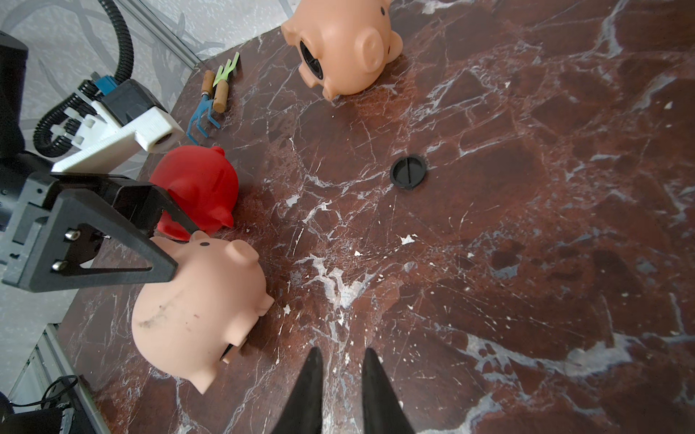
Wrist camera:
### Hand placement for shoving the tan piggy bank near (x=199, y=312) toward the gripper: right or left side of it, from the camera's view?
left

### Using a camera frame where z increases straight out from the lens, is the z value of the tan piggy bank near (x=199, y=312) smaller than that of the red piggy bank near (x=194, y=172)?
yes

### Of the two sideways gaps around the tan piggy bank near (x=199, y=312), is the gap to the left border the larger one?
no

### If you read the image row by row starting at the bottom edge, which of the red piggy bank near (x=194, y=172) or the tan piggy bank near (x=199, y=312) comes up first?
the tan piggy bank

